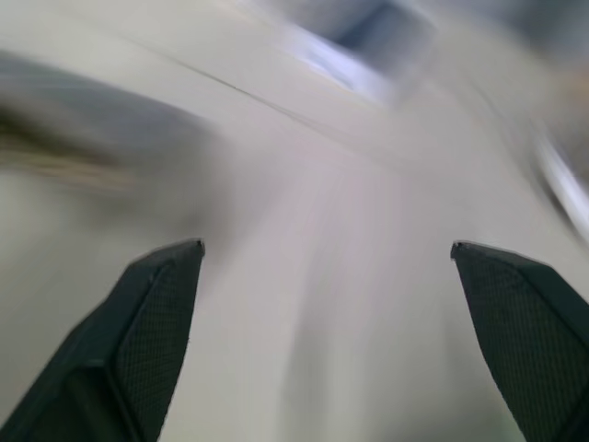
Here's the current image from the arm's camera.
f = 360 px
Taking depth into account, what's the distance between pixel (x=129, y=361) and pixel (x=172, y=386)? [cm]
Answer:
The segment joining pixel (x=129, y=361) and pixel (x=172, y=386) has a length of 2.2 cm.
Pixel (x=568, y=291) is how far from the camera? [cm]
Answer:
Pixel (x=568, y=291) has a depth from the camera of 6.7 cm.
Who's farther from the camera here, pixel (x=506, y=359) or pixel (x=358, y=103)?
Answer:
When pixel (x=506, y=359) and pixel (x=358, y=103) are compared by camera distance, the farther is pixel (x=358, y=103).
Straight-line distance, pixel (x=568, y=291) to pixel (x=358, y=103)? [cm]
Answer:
The 3D distance between pixel (x=568, y=291) and pixel (x=358, y=103) comes to 28.8 cm.
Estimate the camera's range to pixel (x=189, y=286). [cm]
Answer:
The camera depth at pixel (x=189, y=286) is 8.8 cm.
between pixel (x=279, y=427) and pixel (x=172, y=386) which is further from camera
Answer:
Between pixel (x=279, y=427) and pixel (x=172, y=386), the greater distance from the camera belongs to pixel (x=279, y=427).
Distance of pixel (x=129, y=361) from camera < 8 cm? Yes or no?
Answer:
yes
